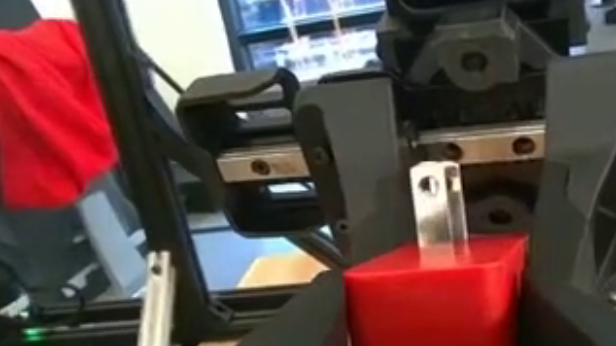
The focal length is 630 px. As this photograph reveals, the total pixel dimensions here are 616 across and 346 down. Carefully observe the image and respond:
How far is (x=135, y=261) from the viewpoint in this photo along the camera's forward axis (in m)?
1.618

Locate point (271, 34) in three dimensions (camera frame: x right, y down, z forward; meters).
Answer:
(-0.190, -0.763, 3.516)

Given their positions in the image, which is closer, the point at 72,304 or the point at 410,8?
the point at 410,8

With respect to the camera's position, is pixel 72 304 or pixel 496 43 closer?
pixel 496 43

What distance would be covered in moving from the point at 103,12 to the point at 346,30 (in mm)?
2963

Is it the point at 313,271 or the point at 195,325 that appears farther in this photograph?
the point at 313,271

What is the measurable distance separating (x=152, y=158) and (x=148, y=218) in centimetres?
6.2

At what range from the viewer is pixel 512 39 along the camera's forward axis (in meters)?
0.162

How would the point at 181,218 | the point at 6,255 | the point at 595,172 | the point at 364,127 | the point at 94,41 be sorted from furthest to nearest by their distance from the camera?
the point at 6,255, the point at 181,218, the point at 94,41, the point at 364,127, the point at 595,172

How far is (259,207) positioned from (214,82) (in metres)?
0.047

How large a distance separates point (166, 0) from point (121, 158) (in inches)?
113.40

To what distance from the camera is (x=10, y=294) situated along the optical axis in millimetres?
726

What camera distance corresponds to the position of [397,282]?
9.3 centimetres

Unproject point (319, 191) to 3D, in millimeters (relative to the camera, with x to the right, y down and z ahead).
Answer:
(4, 5, 184)

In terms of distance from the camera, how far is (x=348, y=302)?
9.6 centimetres

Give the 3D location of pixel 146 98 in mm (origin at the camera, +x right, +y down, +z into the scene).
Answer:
(-141, -67, 582)

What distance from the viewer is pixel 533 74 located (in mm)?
168

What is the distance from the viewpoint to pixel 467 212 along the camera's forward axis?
0.188 metres

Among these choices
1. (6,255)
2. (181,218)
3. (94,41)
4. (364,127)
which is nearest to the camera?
(364,127)

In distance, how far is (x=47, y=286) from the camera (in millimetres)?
770

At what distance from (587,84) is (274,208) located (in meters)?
0.116

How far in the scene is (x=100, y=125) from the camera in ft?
4.583

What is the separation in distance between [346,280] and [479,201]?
0.330 feet
